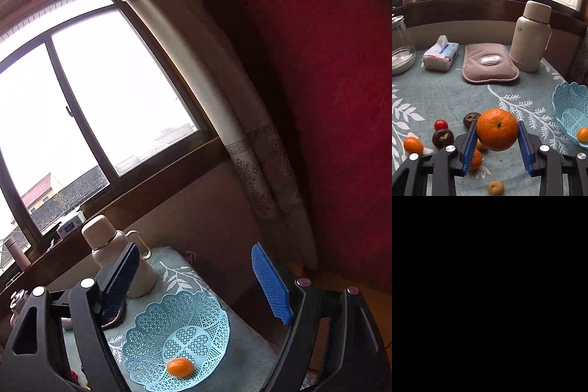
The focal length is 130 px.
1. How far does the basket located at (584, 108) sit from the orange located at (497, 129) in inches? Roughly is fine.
14 inches
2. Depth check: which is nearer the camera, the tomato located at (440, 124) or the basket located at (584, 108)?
the tomato
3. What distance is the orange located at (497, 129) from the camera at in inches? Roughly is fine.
4 inches
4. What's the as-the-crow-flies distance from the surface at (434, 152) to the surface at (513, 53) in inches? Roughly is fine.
15 inches
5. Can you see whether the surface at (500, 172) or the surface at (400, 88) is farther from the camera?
the surface at (400, 88)
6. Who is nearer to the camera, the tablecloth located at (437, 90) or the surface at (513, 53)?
the tablecloth located at (437, 90)
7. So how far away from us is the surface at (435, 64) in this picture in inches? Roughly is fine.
14 inches
